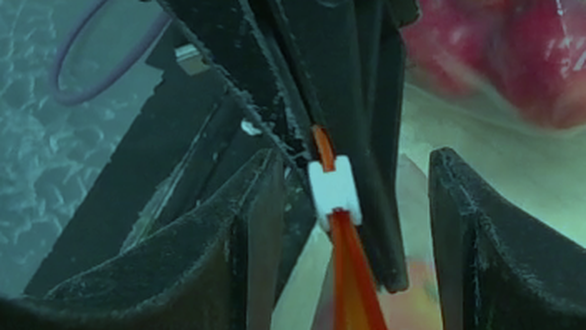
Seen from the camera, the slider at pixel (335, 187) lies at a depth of 14 cm.
